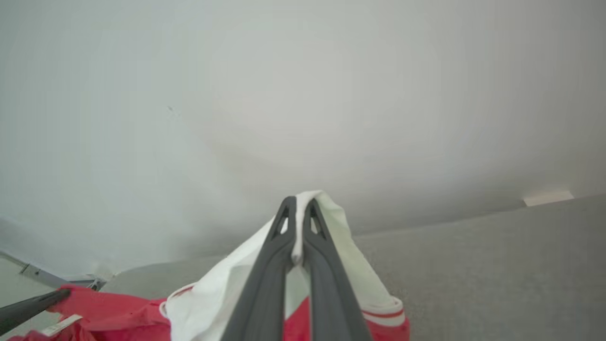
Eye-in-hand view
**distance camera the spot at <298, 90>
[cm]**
Approximately 32.8 centimetres.

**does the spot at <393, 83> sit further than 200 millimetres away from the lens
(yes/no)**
Yes.

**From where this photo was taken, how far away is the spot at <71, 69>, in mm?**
Approximately 360 millimetres.

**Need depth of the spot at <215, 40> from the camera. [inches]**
Approximately 11.7 inches.

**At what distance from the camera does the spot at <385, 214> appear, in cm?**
Approximately 49.1 centimetres.

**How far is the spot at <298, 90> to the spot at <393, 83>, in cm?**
Approximately 12.7 centimetres.

